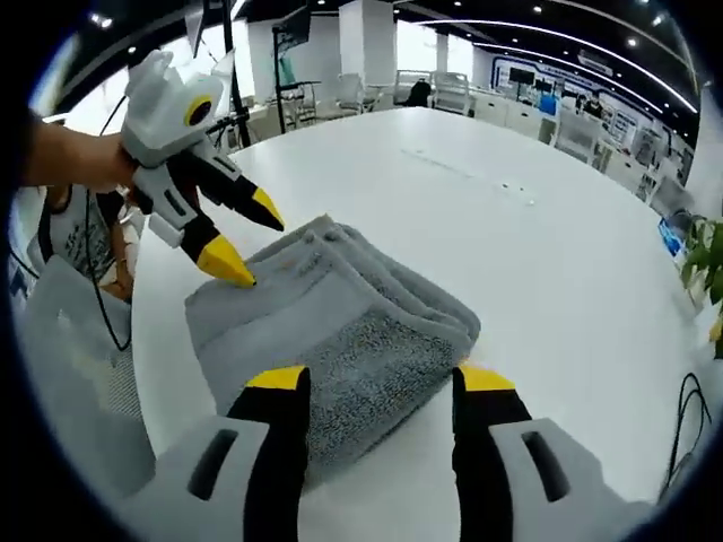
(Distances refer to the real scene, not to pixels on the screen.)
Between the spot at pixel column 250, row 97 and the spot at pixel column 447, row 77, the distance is 241.6 centimeters.
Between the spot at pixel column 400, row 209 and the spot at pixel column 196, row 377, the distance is 30.2 centimeters.
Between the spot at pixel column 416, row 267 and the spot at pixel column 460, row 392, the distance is 15.9 centimeters.
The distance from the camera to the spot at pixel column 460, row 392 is 8.2 centimeters.
